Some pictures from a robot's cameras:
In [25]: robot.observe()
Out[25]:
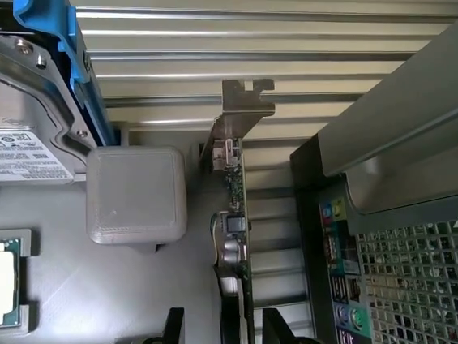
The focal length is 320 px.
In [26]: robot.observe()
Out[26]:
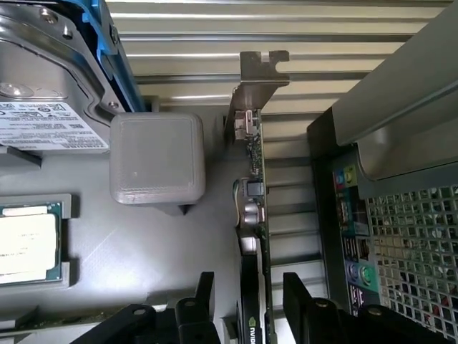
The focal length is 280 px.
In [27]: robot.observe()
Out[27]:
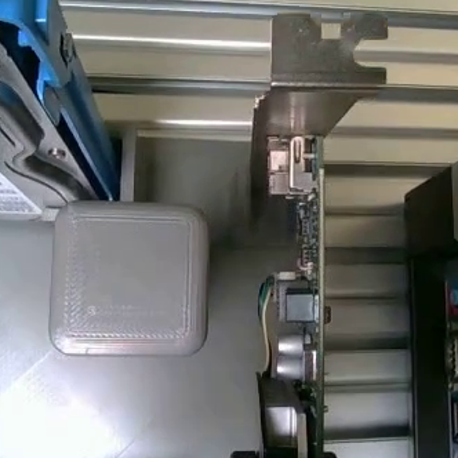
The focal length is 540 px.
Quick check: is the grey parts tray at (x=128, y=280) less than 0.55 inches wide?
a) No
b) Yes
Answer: a) No
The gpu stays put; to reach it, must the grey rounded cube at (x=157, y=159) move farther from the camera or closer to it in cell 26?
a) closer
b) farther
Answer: b) farther
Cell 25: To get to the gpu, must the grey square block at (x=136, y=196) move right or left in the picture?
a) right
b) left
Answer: a) right
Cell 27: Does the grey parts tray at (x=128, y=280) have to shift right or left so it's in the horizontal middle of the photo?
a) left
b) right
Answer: b) right
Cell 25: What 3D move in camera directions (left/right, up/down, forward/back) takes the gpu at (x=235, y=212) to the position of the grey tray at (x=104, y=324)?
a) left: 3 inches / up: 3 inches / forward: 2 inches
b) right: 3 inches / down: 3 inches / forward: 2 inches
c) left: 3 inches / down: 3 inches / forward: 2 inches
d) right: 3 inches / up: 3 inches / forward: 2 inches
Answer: c) left: 3 inches / down: 3 inches / forward: 2 inches
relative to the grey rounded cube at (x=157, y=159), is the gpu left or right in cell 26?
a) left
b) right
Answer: b) right
